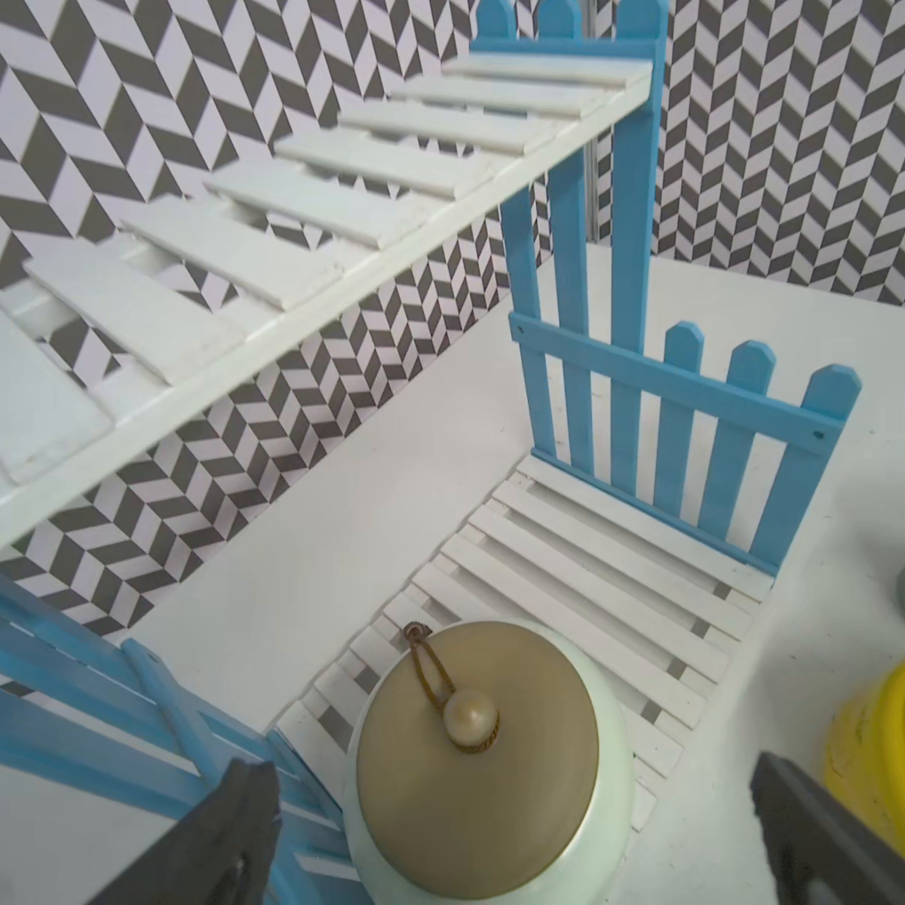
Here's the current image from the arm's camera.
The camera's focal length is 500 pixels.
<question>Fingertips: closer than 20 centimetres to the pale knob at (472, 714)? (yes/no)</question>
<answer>Yes.</answer>
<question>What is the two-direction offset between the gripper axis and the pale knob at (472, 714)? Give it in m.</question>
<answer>0.005 metres to the left, 0.083 metres down.</answer>
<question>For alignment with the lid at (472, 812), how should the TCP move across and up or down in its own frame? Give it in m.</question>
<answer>0.005 metres to the left, 0.109 metres down.</answer>
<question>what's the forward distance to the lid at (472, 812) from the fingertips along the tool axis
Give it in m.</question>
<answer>Roughly 0.059 metres.</answer>
